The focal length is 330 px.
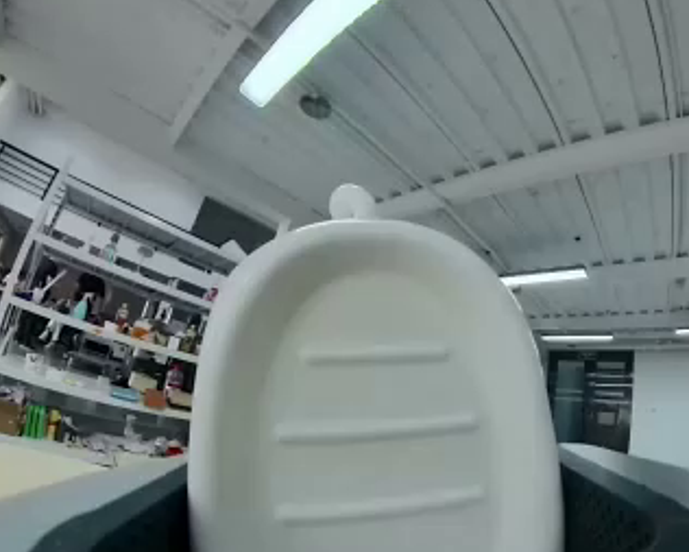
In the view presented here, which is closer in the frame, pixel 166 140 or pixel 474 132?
pixel 474 132

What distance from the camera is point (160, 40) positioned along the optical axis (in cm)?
178.1

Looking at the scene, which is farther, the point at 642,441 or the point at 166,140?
the point at 642,441

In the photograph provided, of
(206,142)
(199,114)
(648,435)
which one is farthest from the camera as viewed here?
(648,435)

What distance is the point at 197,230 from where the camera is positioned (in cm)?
537.0

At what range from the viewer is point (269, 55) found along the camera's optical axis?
1.486 m

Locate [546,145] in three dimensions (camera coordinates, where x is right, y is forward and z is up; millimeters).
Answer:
(1337, 1901, 903)

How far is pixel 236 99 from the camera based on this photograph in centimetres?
221.9

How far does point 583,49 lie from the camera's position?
1232 mm

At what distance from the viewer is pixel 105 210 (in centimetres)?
221.2

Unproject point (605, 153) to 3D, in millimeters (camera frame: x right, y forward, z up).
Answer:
(1603, 1630, 790)

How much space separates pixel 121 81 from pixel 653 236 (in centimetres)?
476.9

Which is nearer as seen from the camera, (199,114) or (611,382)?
(199,114)

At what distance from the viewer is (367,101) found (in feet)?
6.627

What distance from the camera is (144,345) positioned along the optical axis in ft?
6.803

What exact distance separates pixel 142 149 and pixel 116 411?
10.653 feet

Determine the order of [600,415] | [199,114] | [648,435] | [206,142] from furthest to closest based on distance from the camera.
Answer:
[600,415], [648,435], [206,142], [199,114]

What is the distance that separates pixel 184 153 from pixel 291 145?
101.9 centimetres

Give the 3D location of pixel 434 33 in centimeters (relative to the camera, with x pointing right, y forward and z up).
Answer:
(44.2, 145.7, 126.7)

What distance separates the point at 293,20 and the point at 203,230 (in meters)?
4.699

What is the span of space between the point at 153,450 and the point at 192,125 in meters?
2.815

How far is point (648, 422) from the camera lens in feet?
11.970

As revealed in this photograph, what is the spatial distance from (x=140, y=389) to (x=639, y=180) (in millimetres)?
4019
